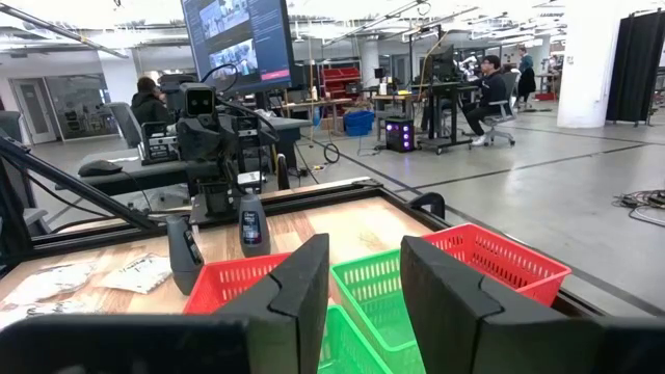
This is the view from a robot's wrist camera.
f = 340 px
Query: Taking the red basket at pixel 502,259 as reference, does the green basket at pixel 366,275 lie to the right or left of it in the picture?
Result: left
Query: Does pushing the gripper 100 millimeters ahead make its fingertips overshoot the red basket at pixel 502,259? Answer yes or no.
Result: no
